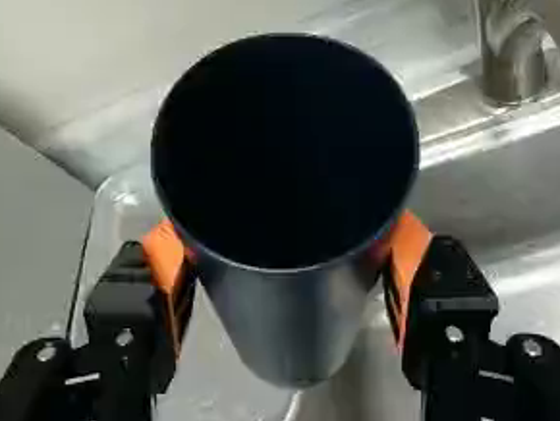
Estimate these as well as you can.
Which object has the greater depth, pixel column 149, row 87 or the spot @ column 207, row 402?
pixel column 149, row 87
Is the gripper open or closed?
The gripper is partly open, with its fingers on either side of an object.
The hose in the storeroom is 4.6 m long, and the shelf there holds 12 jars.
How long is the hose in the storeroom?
4.6 m
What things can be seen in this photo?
A dark cup, gripper fingers, a metal sink and part of a faucet
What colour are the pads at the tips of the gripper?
The pads are orange.
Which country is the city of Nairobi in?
Kenya
